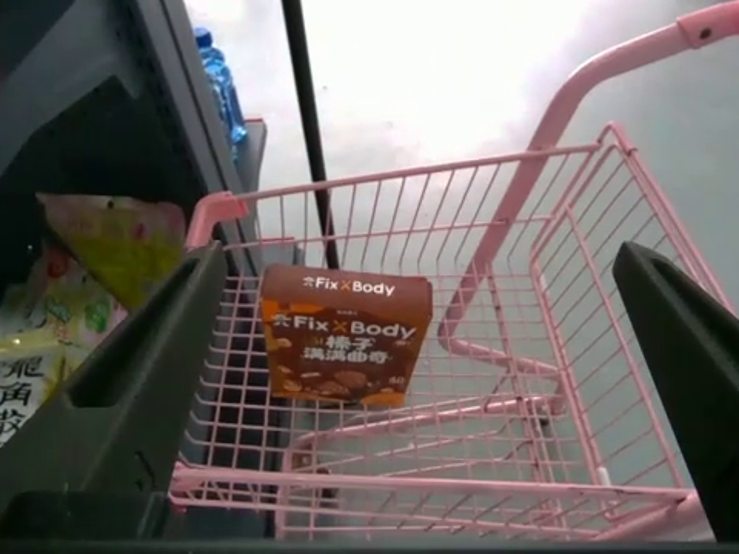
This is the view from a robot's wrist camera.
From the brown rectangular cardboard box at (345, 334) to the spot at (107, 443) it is 0.346 meters.
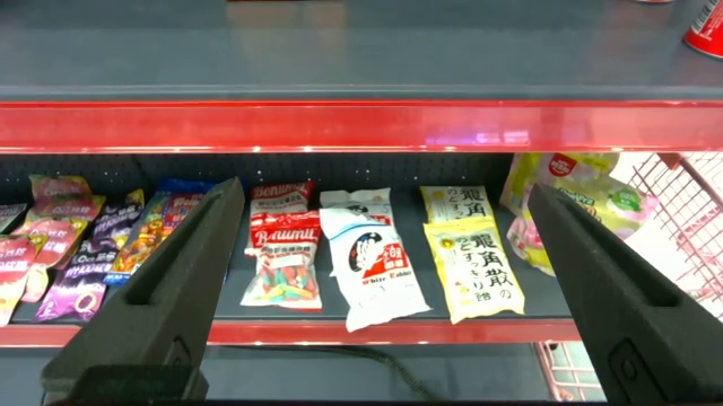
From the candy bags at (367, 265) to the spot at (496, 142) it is 0.349 meters.
